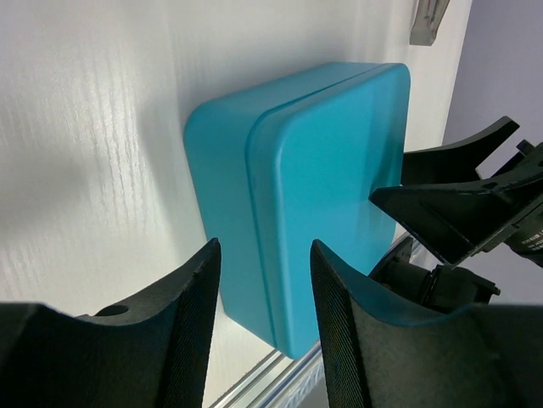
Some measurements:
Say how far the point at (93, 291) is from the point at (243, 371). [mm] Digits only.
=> 188
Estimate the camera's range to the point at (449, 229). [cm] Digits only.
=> 24.8
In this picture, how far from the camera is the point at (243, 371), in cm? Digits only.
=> 31.3
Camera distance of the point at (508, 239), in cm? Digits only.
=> 26.3
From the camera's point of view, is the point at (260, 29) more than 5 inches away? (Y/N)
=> Y
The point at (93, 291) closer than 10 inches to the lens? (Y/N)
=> Y
